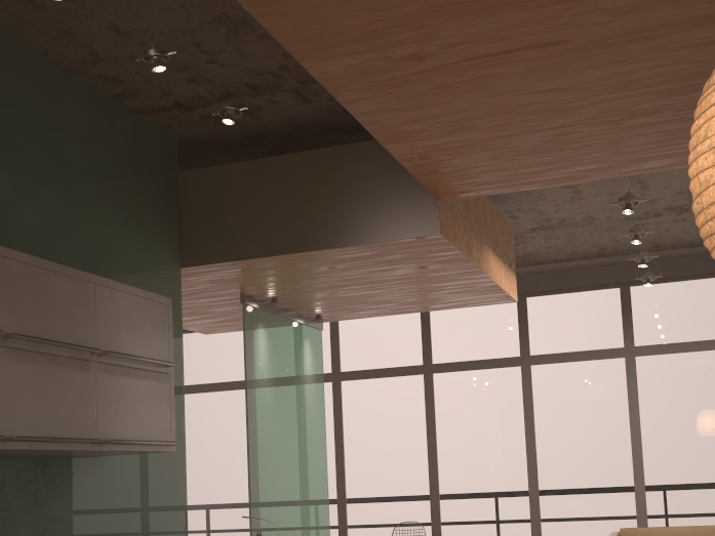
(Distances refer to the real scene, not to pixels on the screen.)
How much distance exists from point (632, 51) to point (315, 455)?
444 centimetres

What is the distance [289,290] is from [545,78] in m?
3.01

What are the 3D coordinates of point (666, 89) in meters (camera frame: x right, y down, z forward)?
(1.19, -0.68, 3.54)

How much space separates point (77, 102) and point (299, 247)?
1.32 metres

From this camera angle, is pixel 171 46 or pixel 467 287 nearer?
pixel 171 46

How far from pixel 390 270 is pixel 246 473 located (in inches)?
195

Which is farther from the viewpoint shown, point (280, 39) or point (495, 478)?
point (495, 478)

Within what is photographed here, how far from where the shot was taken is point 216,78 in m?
4.77

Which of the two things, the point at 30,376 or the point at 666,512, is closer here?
the point at 30,376

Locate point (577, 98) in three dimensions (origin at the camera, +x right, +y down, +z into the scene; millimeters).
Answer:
(860, -656, 3603)

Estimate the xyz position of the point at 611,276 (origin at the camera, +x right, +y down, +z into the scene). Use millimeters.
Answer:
(2479, 75, 8758)

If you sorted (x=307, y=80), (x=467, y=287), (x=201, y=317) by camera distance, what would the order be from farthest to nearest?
(x=201, y=317) > (x=467, y=287) > (x=307, y=80)

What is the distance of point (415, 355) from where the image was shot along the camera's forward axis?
936 cm

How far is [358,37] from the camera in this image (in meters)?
3.08

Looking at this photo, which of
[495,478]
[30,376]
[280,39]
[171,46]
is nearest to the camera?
[280,39]

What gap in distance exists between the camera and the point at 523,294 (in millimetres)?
9070

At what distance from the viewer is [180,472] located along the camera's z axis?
5.02 m

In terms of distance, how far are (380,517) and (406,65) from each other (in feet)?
22.0

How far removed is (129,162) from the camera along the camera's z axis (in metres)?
5.02

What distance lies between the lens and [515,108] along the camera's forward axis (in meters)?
3.67

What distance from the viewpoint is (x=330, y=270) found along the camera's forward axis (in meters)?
5.53

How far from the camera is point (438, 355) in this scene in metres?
9.27

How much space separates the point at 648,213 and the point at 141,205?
426cm
